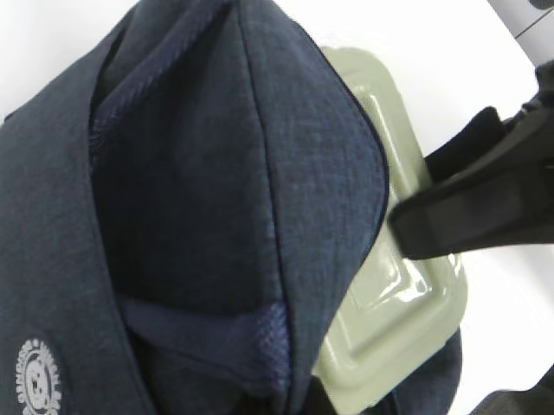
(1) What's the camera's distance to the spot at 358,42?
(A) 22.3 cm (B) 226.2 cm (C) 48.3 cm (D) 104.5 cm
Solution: C
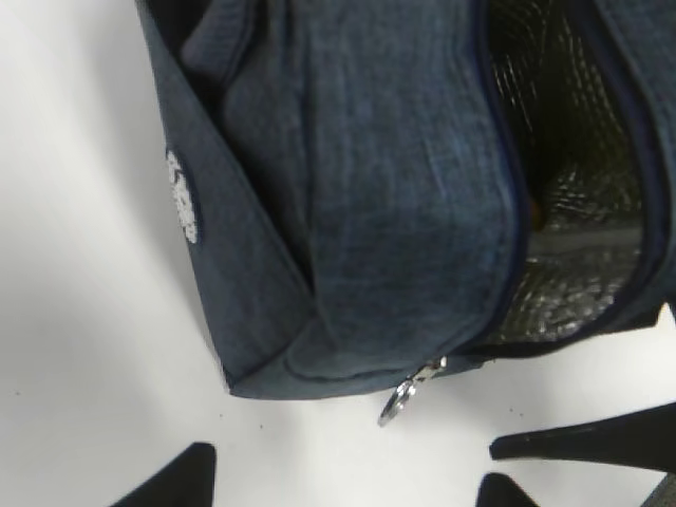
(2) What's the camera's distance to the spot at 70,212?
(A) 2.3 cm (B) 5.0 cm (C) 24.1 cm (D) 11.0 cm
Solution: C
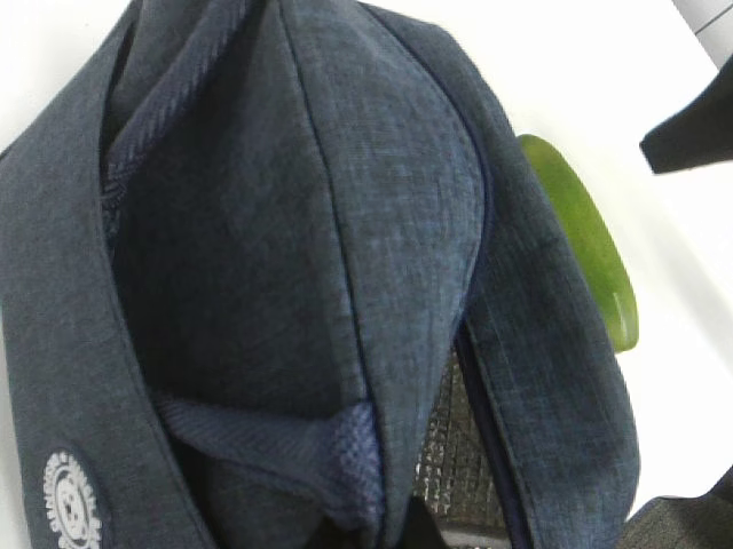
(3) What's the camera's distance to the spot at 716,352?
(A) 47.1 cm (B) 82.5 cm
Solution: A
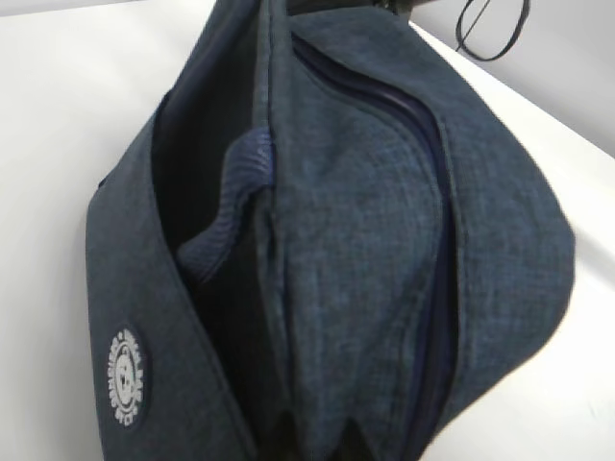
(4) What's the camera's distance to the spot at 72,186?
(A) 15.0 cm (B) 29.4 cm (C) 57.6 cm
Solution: B
